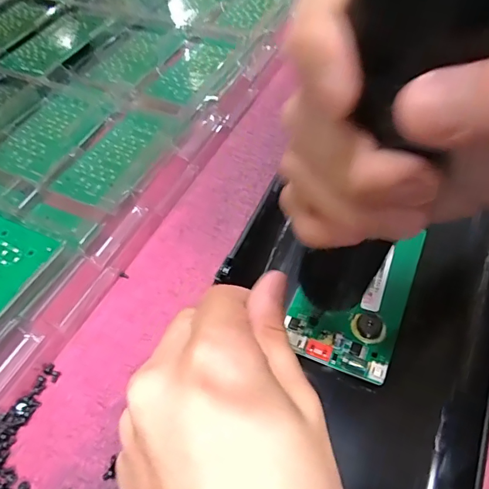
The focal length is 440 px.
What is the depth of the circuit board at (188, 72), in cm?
39.4
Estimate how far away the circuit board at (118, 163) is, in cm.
33.5
